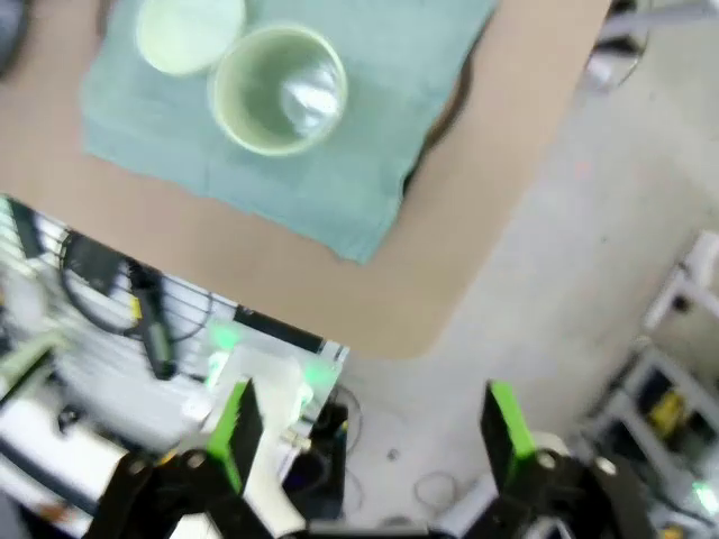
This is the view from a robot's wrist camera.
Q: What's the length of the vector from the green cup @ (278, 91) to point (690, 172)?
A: 163.6 cm
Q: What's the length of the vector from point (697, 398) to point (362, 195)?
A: 141.6 cm
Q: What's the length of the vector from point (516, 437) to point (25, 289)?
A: 85.0 cm
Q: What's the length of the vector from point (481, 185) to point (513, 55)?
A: 14.9 cm
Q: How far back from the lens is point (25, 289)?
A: 59.1 cm
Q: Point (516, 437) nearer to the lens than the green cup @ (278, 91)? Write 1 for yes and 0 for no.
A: 1
